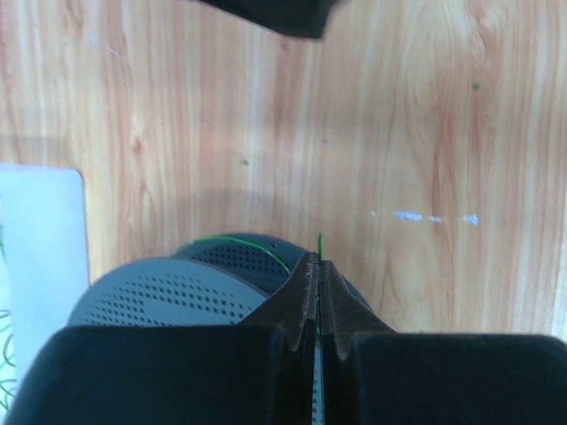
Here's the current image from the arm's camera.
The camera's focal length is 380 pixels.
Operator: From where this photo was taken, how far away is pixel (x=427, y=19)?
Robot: around 182mm
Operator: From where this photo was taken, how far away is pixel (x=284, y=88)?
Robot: around 222mm
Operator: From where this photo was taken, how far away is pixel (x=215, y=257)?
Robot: around 257mm
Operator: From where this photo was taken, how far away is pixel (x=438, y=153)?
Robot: around 188mm
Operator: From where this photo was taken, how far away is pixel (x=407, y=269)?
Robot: around 204mm
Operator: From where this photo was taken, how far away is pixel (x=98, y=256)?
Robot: around 314mm
